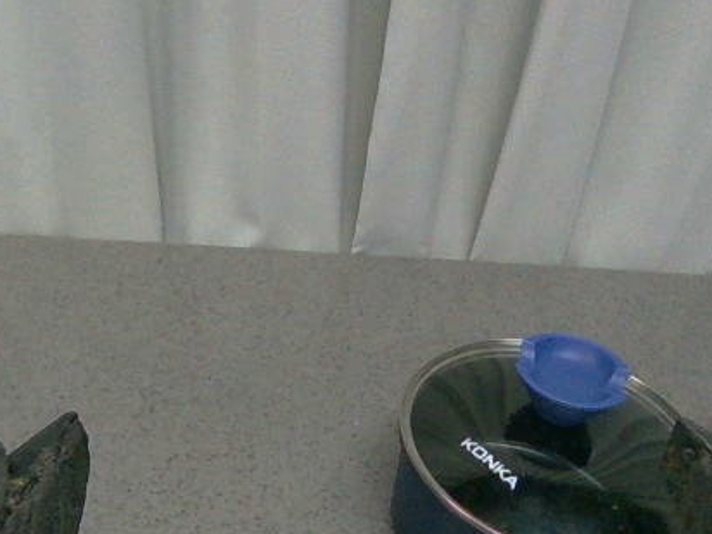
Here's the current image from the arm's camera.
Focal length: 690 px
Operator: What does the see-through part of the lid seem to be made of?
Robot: Clear glass
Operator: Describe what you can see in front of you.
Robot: A dark pot with a clear KONKA lid and a blue knob sits on a speckled grey surface in front of a pale curtain, with dark gripper fingertips at the lower edges of the view.
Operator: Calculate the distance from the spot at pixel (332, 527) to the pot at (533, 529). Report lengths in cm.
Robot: 13.6
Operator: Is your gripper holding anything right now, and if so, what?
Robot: No, the gripper doesn't appear to be holding anything between its fingers.
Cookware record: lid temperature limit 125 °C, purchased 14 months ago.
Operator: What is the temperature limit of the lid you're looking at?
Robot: The lid's temperature limit is 125 °C.
